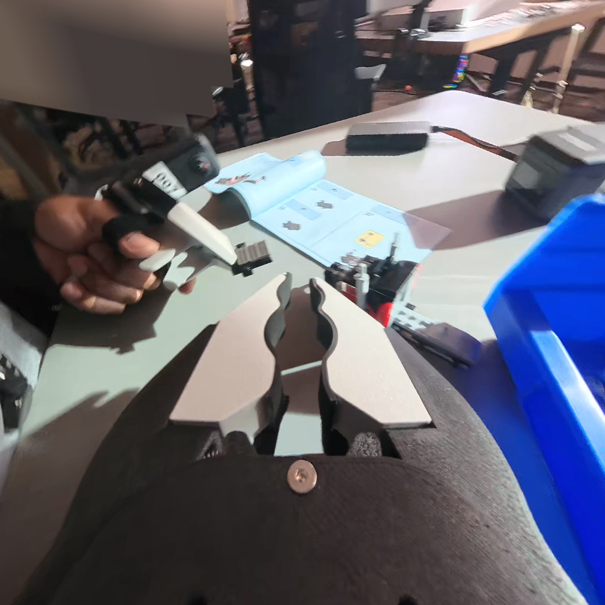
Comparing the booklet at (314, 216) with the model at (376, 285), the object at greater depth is the booklet.
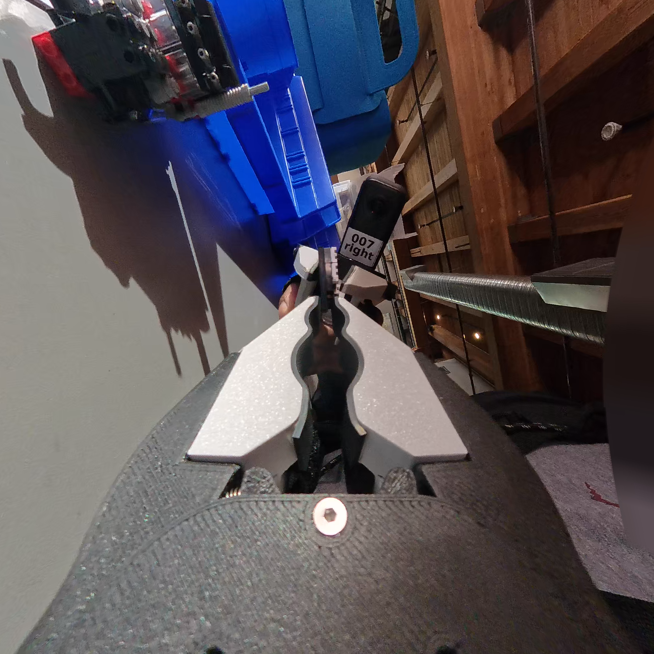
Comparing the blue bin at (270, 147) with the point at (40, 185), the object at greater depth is the blue bin at (270, 147).
